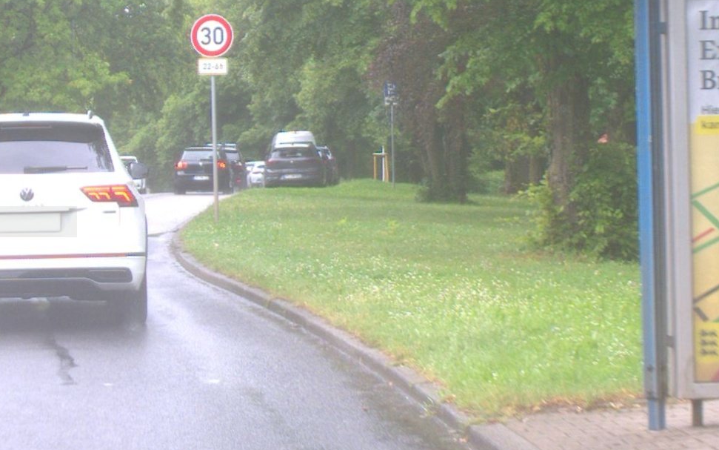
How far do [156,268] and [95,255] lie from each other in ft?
1.58

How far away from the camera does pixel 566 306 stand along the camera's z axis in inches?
723

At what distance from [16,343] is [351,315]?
243 cm

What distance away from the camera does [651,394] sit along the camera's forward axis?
41.2 ft

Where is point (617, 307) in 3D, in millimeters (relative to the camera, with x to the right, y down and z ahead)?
(1825, 576, 18097)

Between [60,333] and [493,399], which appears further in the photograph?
[60,333]

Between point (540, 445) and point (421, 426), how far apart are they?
1.61m

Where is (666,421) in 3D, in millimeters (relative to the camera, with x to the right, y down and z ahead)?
(1393, 884, 11672)

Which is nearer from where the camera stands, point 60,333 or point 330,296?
point 60,333

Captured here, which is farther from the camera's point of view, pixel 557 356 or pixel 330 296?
pixel 330 296

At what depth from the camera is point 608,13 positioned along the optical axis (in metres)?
23.7

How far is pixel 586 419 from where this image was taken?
12.2 m

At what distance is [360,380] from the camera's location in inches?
588

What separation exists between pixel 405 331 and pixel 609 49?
941 centimetres

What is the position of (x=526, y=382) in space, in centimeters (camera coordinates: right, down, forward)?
(84, 79, 1291)

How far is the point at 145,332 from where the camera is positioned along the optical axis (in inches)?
729

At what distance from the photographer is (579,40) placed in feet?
82.4

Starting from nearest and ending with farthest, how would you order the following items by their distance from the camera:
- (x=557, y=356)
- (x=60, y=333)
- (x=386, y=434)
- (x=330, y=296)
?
1. (x=386, y=434)
2. (x=557, y=356)
3. (x=60, y=333)
4. (x=330, y=296)

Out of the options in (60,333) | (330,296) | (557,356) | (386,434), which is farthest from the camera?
(330,296)

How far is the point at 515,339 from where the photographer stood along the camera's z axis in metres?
15.0

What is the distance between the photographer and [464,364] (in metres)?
14.1

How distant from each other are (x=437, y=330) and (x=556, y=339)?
4.77ft

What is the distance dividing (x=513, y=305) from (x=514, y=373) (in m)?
4.75
